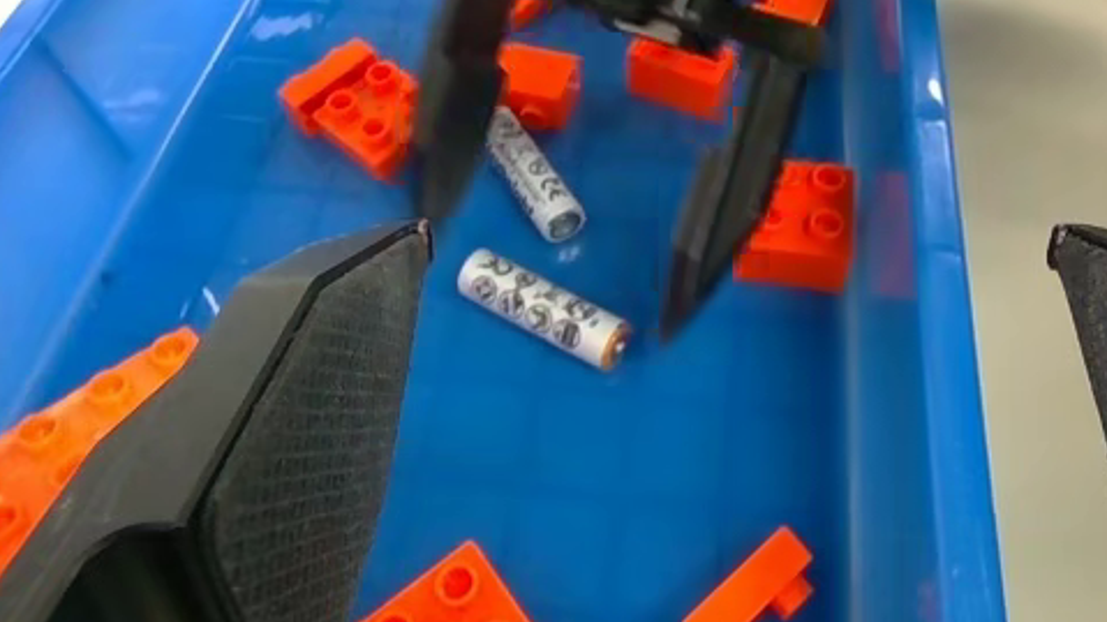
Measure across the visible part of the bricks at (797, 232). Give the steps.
True size: about 3.5 cm
Edge pixels: (790, 288), (808, 160)
Size in the image = sqrt((808 - 790)^2 + (288 - 160)^2) = 129 px
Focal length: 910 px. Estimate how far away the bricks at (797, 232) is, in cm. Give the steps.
Depth = focal length * true size / size in the image = 910 * 3.5 / 129 = 24.7 cm
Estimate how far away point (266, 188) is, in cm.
26.2
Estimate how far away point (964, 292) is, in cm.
18.0
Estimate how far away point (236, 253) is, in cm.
24.8
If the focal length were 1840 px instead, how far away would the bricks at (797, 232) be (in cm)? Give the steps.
Depth = focal length * true size / size in the image = 1840 * 3.5 / 129 = 49.9 cm
